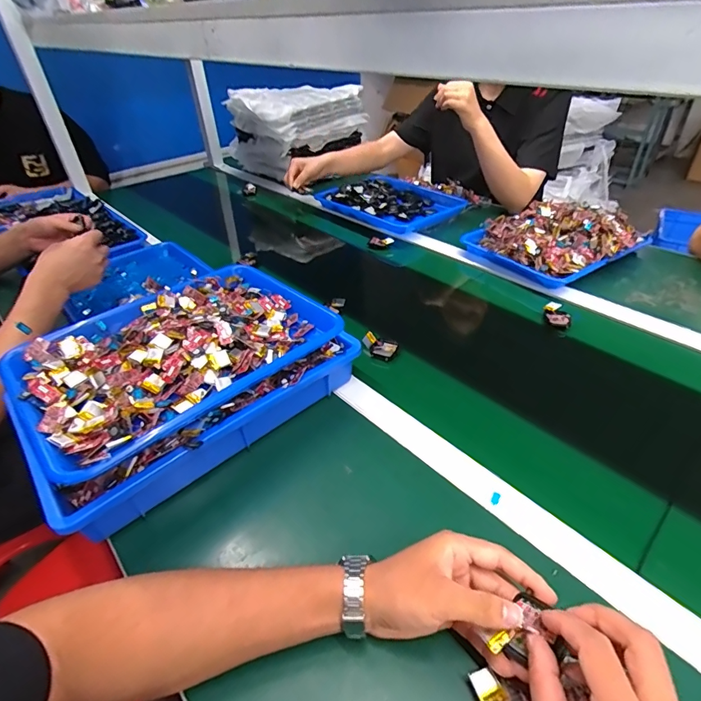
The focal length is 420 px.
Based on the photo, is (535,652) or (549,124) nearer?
(535,652)

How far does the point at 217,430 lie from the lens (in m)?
0.442

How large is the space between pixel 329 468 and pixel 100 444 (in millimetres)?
227

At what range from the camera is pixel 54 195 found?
3.896ft

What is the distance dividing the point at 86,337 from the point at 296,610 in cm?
40.0

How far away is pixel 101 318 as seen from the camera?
0.526m

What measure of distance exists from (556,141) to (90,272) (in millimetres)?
1024

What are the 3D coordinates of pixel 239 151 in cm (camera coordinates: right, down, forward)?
(-33.0, -58.9, 125.1)

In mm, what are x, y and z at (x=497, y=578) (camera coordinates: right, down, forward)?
(114, 177, 328)

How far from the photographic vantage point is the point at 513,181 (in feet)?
3.197

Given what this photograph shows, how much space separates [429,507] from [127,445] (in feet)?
0.964

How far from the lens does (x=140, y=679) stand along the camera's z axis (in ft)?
0.965

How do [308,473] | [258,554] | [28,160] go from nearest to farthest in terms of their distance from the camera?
[258,554] → [308,473] → [28,160]

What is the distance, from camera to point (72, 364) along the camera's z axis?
454mm

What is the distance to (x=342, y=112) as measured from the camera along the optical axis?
1137 mm

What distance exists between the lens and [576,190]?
1.438 metres

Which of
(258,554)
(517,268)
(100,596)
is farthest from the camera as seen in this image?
(517,268)

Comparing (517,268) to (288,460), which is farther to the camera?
(517,268)

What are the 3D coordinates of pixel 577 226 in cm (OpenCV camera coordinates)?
(42.2, -23.1, 78.6)

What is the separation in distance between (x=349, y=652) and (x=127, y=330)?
0.405 metres

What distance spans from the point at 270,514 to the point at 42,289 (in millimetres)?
466

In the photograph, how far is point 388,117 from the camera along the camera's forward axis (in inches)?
87.57

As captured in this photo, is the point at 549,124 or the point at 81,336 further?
the point at 549,124
